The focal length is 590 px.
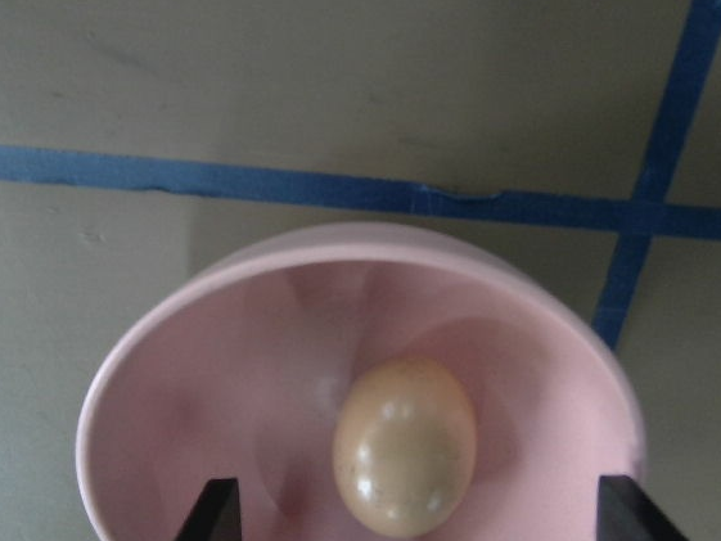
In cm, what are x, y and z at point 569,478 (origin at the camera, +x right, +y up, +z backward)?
(5.6, -5.6, -15.8)

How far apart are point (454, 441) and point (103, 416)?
0.094 meters

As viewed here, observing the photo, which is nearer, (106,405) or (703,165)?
(106,405)

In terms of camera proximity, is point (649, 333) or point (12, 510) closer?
point (649, 333)

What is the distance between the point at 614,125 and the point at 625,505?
0.094m

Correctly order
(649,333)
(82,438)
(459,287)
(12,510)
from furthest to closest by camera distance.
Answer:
(12,510)
(649,333)
(459,287)
(82,438)

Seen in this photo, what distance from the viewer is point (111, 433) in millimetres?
144

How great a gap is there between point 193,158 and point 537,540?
0.142 meters

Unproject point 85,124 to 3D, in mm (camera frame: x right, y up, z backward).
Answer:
(-73, 39, -158)

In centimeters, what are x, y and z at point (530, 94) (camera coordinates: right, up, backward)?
(4.4, 4.5, -15.3)

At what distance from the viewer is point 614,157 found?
160mm

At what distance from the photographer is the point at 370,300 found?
170mm

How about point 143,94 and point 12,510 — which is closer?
point 143,94

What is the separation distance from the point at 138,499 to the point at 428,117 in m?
0.126

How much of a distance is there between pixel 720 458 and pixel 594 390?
0.109 m

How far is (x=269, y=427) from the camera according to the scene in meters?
0.191

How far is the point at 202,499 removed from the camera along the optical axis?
13.3cm

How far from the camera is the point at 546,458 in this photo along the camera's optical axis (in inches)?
6.50

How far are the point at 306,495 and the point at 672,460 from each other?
0.426 ft

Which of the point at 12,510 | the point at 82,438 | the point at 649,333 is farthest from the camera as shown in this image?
the point at 12,510

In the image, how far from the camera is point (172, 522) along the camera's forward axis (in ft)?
0.544

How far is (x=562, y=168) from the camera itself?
6.36 inches

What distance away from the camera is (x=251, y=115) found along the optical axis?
0.512 ft
